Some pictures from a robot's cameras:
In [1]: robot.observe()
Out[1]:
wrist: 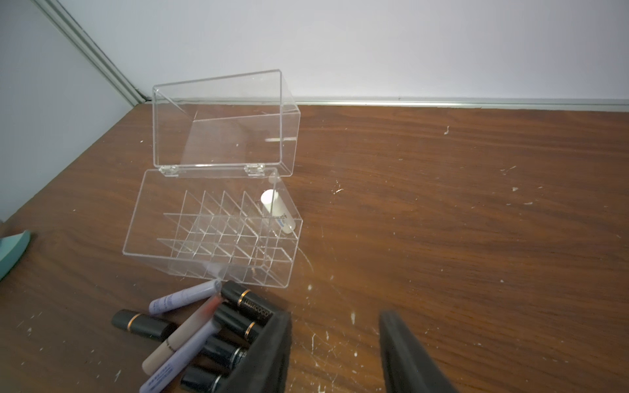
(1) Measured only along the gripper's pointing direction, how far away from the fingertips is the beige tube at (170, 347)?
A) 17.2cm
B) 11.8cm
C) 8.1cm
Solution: C
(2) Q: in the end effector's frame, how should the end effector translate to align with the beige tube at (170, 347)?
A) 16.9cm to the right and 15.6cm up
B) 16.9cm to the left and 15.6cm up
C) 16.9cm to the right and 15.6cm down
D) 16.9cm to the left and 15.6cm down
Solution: D
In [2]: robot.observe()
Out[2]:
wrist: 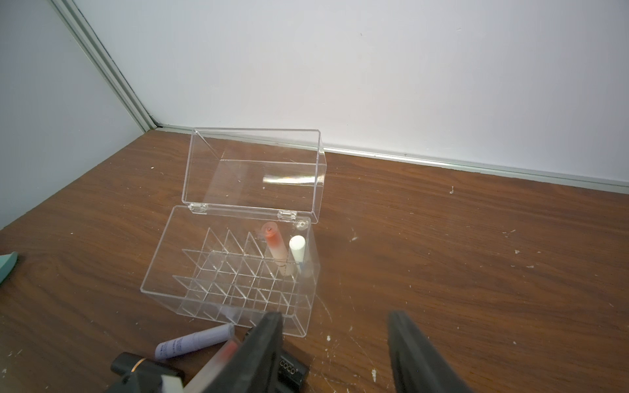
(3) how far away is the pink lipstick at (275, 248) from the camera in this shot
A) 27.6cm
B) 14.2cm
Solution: A
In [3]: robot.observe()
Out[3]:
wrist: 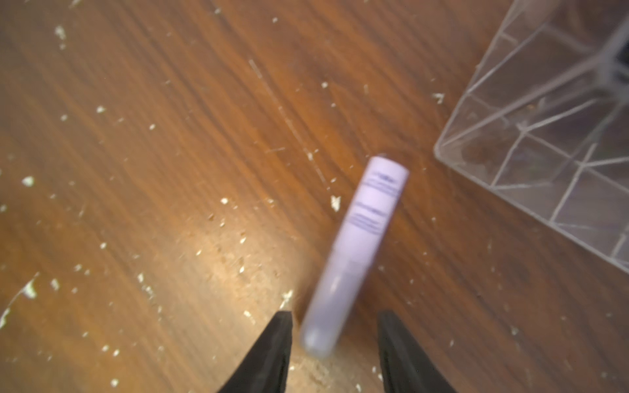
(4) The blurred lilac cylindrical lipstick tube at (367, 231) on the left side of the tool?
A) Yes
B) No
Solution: B
